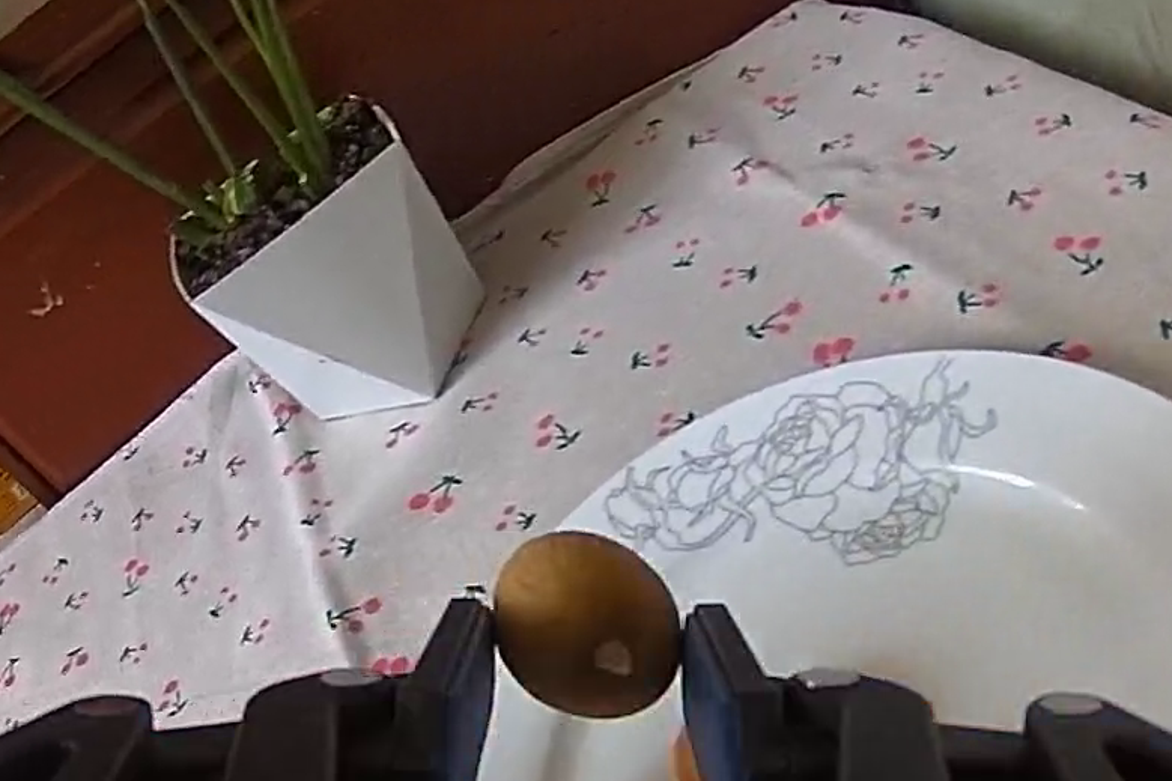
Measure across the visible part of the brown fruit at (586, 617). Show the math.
True span ≈ 2.4 cm
Edges: (586, 534), (586, 717)
Span in the image = 717 − 534 = 183 px
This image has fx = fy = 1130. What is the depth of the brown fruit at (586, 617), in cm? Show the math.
Distance from the camera = focal length × true span / span in the image = 1130 × 2.4 / 183 = 14.8 cm
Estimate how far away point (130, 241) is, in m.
0.424
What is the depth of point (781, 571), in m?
0.264
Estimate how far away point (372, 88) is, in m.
0.431
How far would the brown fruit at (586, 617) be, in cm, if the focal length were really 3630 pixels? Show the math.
Distance from the camera = focal length × true span / span in the image = 3630 × 2.4 / 183 = 47.6 cm
